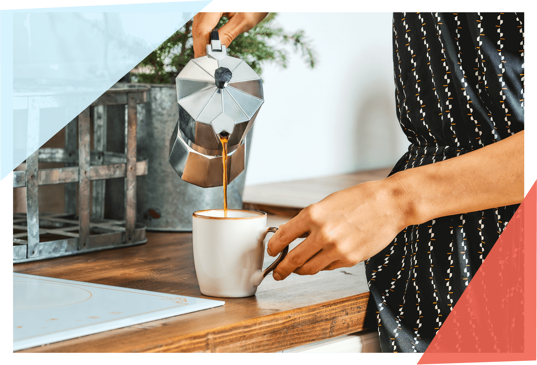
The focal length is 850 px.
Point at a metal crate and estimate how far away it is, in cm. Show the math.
Position in the image: (82, 172)
Endpoints: (38, 259), (137, 85)
Span in the image = sqrt((137 - 38)**2 + (259 - 85)**2) = 200 px
True span ~ 30.4 cm
Depth = focal length * true span / span in the image = 850 * 30.4 / 200 = 129.2 cm
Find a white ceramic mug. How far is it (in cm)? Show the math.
Position in the image: (231, 251)
Endpoints: (229, 209), (233, 297)
Span in the image = sqrt((233 - 229)**2 + (297 - 209)**2) = 88 px
True span ~ 10.1 cm
Depth = focal length * true span / span in the image = 850 * 10.1 / 88 = 97.6 cm
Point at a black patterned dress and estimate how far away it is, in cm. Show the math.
Position in the image: (441, 128)
Endpoints: (411, 351), (470, 13)
Span in the image = sqrt((470 - 411)**2 + (351 - 13)**2) = 343 px
True span ~ 41.2 cm
Depth = focal length * true span / span in the image = 850 * 41.2 / 343 = 102.1 cm
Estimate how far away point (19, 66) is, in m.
1.120
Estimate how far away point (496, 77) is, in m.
0.977
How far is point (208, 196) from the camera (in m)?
1.408
